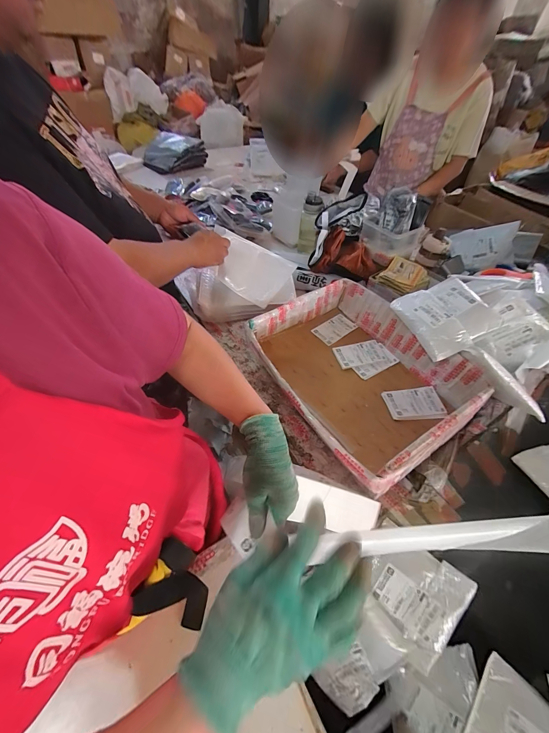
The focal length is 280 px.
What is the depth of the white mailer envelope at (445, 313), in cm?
67.4
